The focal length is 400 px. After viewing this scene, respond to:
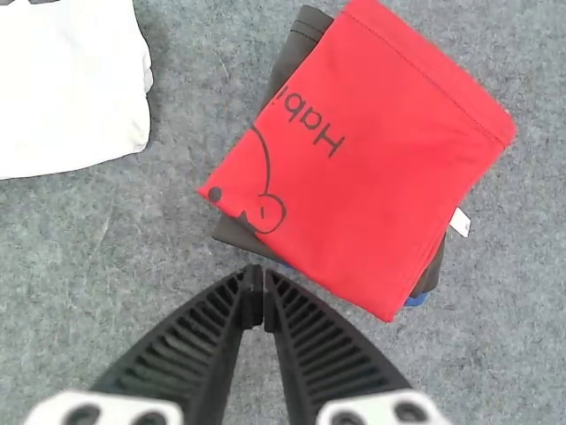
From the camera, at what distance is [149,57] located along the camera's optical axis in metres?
0.295

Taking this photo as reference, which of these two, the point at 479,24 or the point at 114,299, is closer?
the point at 114,299

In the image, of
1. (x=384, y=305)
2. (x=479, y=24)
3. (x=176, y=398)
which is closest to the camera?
(x=176, y=398)

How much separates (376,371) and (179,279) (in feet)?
0.738

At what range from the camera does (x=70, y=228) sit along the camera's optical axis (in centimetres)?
27.4

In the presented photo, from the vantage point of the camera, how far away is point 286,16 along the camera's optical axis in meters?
0.324

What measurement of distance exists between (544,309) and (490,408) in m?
0.102

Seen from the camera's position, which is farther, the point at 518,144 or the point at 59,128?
the point at 518,144

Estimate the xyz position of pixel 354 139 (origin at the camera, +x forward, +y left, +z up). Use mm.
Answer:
(260, -41, 48)

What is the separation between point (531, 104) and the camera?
0.379m

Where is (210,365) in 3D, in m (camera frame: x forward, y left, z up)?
(0.089, 0.018, -0.034)

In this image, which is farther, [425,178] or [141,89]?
[141,89]

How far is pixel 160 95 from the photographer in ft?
0.968

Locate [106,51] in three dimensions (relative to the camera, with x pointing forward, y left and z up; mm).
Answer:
(288, 133, 116)

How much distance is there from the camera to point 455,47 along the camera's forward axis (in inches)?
14.30

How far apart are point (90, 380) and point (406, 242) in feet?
0.748

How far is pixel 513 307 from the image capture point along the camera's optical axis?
0.357 m

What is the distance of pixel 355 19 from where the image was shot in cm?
25.3

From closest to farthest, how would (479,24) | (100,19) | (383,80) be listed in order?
(383,80)
(100,19)
(479,24)

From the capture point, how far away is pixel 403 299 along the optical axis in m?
0.231

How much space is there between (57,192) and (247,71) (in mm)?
163

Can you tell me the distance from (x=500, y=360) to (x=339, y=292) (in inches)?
8.05

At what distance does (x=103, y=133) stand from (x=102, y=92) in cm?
2.9
